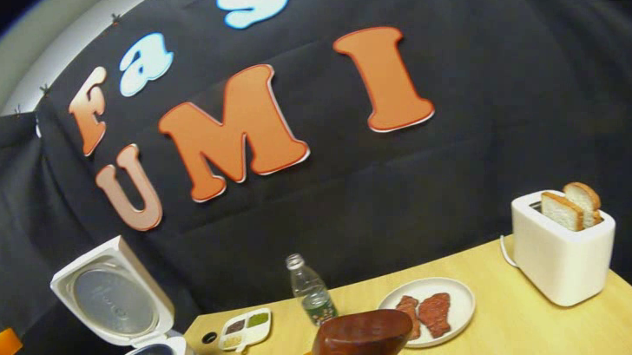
### Please tell me the depth of the spot at (558, 201) as seen from the camera.
1: 52.2 cm
2: 144.8 cm
3: 31.3 cm
4: 86.9 cm
3

### Can you tell how far the spot at (298, 87) is from the camera?
1: 30.7 cm
2: 62.4 cm
2

### I'd like the distance from the camera to the spot at (502, 128).
1: 31.3 cm
2: 103.3 cm
3: 56.9 cm
3

### Give an estimate of the distance between the spot at (137, 88) and the spot at (186, 181).
1: 37.1 cm
2: 7.7 cm
3: 16.9 cm
4: 81.3 cm
1

### Give an estimate of the distance between the spot at (558, 201) and the spot at (285, 188).
1: 58.0 cm
2: 31.0 cm
1

### Can you tell how far the spot at (231, 81) is from the camera?
1: 38.4 cm
2: 63.7 cm
3: 23.1 cm
2

### How far is the spot at (137, 88) from me, looking through this camera?
1: 33.3 cm
2: 16.6 cm
3: 66.7 cm
4: 133.7 cm
3

